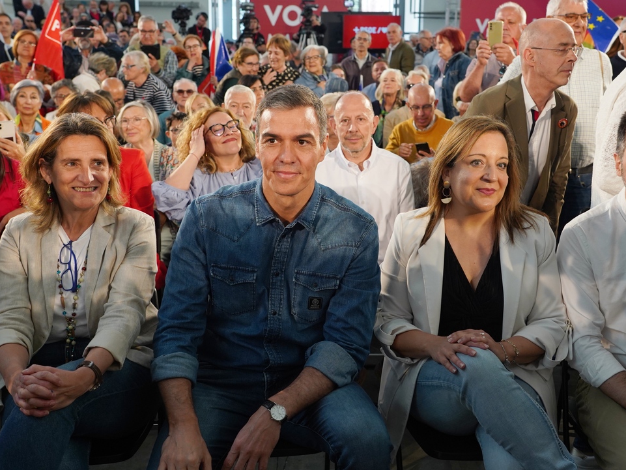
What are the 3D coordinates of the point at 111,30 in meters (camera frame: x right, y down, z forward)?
(-3.97, -4.01, 13.44)

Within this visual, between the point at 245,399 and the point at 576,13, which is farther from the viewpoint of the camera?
the point at 576,13

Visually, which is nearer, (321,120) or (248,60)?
(321,120)

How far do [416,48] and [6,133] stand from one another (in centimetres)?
1093

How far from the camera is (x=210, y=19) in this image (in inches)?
749

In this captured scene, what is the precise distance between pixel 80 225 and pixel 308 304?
2.96ft

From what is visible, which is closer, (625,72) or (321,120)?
(321,120)

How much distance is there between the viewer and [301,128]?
7.05ft

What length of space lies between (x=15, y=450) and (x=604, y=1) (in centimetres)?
1344

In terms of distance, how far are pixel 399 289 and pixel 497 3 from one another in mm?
12961

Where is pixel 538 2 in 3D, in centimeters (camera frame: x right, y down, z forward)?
(462, -477, 1399)

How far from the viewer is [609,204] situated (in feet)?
7.74

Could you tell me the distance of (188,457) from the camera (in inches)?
75.0

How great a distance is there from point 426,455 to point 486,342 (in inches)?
38.5

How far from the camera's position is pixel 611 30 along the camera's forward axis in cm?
637

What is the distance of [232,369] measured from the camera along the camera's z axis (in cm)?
222

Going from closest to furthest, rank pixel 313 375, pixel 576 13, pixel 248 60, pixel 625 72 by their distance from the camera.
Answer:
pixel 313 375 < pixel 625 72 < pixel 576 13 < pixel 248 60

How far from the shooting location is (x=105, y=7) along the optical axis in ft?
49.5

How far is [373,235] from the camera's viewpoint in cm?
225

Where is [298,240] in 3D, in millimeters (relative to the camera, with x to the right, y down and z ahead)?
(-46, 19, 2213)

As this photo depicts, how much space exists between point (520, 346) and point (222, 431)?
38.5 inches

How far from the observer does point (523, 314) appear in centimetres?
234

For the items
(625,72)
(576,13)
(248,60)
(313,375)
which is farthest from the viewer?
(248,60)
